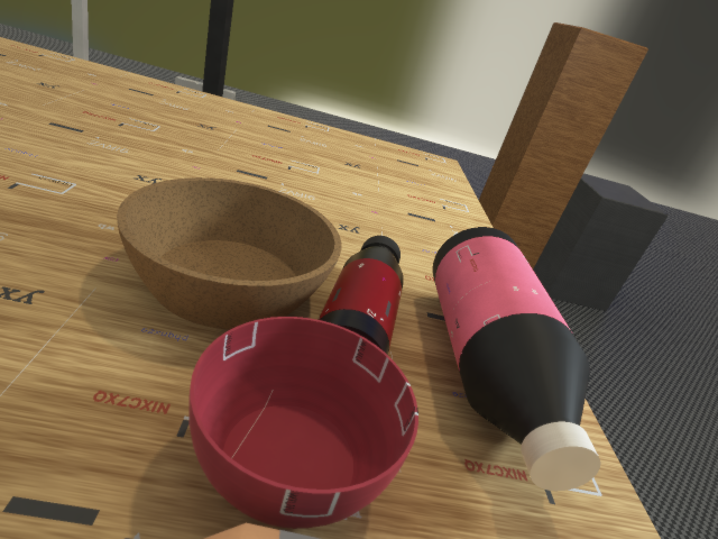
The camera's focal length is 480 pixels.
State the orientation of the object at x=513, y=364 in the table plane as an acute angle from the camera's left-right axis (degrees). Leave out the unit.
89

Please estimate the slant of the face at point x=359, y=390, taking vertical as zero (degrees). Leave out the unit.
21

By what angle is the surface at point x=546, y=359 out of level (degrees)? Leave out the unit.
32

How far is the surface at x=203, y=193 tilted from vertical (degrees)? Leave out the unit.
15

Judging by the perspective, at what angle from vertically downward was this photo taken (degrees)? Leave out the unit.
60

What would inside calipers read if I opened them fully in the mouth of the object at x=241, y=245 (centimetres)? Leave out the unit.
12.2

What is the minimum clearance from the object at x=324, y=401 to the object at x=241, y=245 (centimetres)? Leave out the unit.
2.8

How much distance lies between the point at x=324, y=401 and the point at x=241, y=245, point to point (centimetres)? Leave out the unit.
15.5

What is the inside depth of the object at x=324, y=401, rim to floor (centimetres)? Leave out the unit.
4.2

